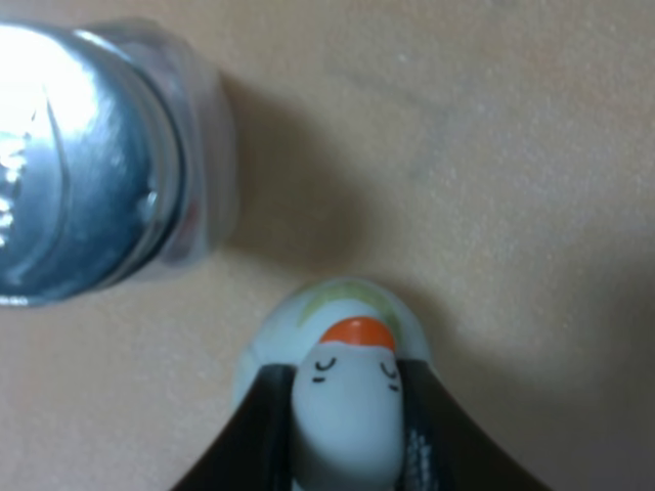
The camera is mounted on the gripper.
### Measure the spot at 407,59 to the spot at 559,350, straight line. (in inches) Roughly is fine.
3 in

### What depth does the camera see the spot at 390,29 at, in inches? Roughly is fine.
5 in

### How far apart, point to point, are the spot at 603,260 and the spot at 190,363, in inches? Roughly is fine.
4 in

